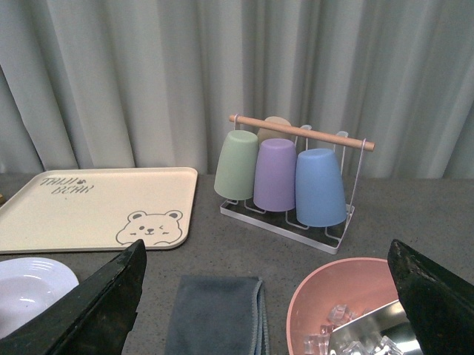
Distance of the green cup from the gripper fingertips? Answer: 15.3 inches
